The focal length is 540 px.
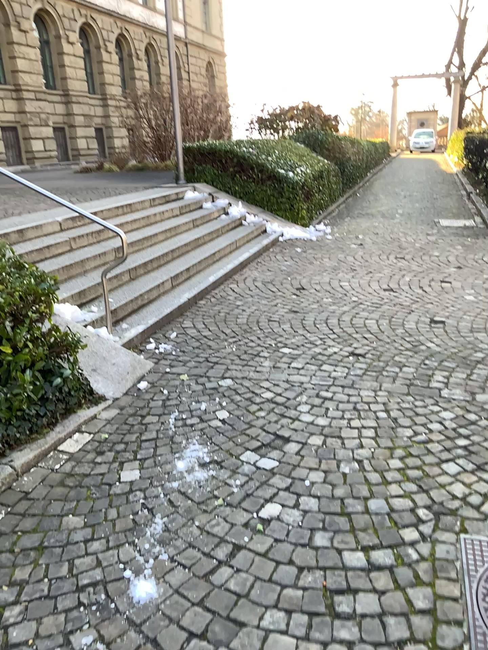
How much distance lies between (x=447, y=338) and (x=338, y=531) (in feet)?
8.76

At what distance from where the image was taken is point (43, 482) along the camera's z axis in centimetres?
277

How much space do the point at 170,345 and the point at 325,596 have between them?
9.41 ft

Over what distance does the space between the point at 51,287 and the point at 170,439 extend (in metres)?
1.19

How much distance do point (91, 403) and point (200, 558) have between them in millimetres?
1658

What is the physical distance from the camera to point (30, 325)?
3129mm

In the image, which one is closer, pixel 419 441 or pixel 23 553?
pixel 23 553

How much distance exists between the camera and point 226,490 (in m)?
2.63

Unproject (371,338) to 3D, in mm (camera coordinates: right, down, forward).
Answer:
(1090, 169, 4574)

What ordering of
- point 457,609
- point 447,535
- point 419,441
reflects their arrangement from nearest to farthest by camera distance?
1. point 457,609
2. point 447,535
3. point 419,441

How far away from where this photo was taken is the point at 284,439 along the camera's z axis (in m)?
3.07

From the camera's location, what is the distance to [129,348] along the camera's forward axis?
14.8ft

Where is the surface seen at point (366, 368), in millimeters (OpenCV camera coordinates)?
(915, 374, 4000)

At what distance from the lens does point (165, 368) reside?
4.16 metres

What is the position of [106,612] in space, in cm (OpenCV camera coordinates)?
(-50, 107, 196)

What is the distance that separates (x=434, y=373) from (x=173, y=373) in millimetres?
1919

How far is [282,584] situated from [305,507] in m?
0.47

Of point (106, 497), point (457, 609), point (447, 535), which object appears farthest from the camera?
point (106, 497)

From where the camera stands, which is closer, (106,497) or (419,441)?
(106,497)

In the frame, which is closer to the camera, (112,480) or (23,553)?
(23,553)

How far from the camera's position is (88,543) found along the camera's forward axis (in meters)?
2.33

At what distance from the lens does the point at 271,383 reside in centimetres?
381

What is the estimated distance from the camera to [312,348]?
4.41 m
